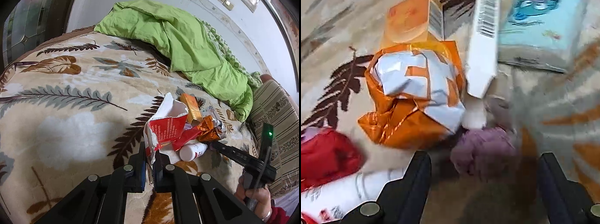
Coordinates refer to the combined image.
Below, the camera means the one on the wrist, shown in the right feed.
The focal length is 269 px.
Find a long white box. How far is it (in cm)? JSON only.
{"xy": [485, 30], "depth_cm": 13.5}
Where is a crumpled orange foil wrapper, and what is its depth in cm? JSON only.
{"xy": [413, 96], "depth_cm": 12.2}
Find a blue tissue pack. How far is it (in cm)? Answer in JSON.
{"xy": [543, 24], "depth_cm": 16.2}
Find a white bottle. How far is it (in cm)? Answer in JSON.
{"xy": [343, 196], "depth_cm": 13.6}
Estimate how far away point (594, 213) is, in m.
0.072
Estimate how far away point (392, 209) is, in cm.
7.9
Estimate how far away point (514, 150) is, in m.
0.144
